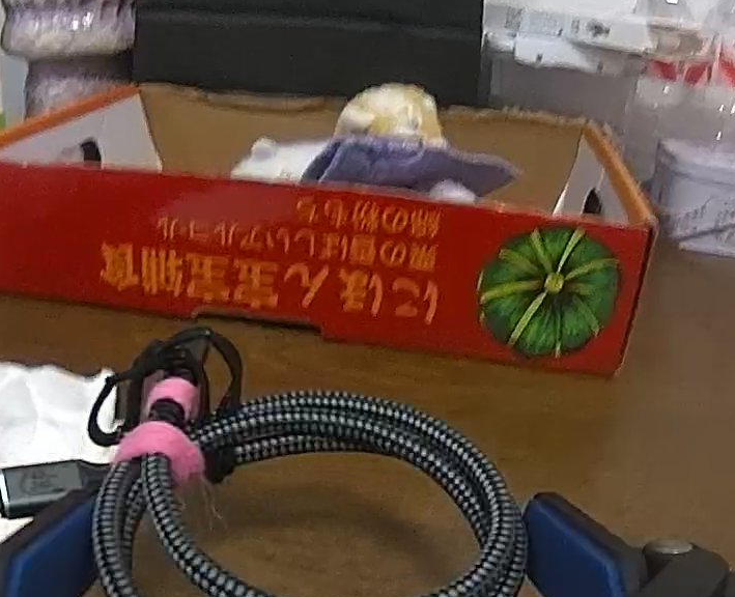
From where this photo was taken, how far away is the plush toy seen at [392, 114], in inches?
14.9
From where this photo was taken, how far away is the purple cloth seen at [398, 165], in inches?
13.4
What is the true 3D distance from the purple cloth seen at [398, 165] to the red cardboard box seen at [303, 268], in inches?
2.5
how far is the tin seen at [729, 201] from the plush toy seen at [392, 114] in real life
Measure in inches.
10.1
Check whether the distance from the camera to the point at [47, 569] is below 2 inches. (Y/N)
N
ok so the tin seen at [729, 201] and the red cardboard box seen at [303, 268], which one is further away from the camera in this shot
tin
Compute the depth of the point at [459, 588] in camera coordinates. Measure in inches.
4.5
